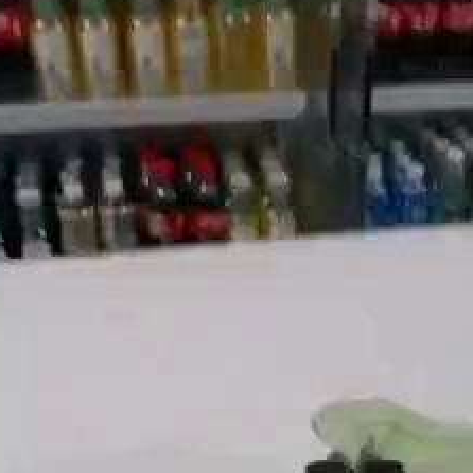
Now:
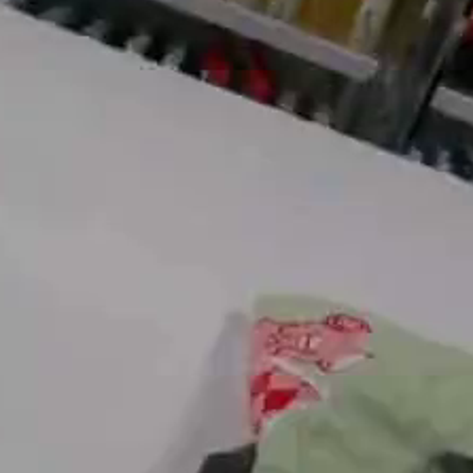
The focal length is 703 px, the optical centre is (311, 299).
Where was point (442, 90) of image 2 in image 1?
[376, 94]
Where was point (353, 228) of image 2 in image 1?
[395, 358]
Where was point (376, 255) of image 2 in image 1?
[432, 382]
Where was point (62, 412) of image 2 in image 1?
out of view
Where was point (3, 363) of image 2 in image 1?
out of view
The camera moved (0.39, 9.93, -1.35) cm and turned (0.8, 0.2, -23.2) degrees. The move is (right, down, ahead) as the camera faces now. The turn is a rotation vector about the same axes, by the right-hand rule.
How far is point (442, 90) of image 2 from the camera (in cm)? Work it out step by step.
Match in image 1: (376, 94)
Lens distortion: small
With the camera's turn undone = (376, 94) rotated by (-0.8, -0.2, 23.2) degrees = (447, 146)
Disparity in y = 146 - 90 = 56 px
Pixels from centre = 146 - 299 = -153 px
Depth = (focal length * move down - pixels from centre * move ahead) / disparity = (703 * 9.93 - (-153) * (-1.35)) / 56 = (6980.79 - 206.55) / 56 = 6774.24 / 56 = 121.0 cm
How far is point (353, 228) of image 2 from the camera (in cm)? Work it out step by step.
Match in image 1: (395, 358)
Lens distortion: small
With the camera's turn undone = (395, 358) rotated by (-0.8, -0.2, 23.2) degrees = (361, 395)
Disparity in y = 395 - 228 = 167 px
Pixels from centre = 395 - 299 = 96 px
Depth = (focal length * move down - pixels from centre * move ahead) / disparity = (703 * 9.93 - 96 * (-1.35)) / 167 = (6980.79 - (-129.6)) / 167 = 7110.39 / 167 = 42.6 cm
